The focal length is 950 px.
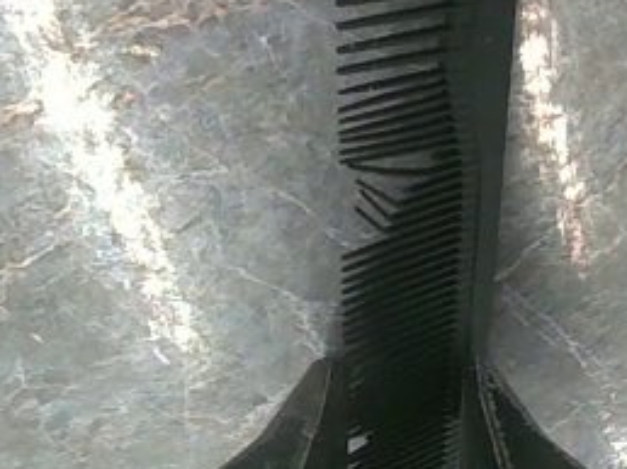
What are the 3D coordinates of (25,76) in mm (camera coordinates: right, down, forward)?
(-39, -21, 134)

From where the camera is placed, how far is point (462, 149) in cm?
13.4

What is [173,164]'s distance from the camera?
0.139 meters

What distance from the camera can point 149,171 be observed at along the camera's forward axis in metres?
0.140

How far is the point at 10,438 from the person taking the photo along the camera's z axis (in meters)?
0.164

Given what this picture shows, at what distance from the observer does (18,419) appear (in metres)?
0.162

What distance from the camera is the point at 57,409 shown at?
0.527 ft

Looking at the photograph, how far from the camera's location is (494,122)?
0.131 meters

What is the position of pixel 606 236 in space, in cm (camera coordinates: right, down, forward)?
(4.4, 0.0, 14.0)

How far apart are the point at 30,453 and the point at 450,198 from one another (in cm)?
8.4

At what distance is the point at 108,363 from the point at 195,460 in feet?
0.077

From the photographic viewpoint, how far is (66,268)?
0.148 metres

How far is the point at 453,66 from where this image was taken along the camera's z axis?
0.128 m

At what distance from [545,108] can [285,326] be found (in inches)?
2.07

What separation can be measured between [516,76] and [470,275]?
0.032 meters

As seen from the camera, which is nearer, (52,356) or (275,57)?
(275,57)

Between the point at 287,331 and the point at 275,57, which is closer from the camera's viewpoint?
the point at 275,57

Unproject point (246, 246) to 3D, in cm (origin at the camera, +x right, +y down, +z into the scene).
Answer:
(-1.0, 0.2, 14.4)

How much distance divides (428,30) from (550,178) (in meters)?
0.029
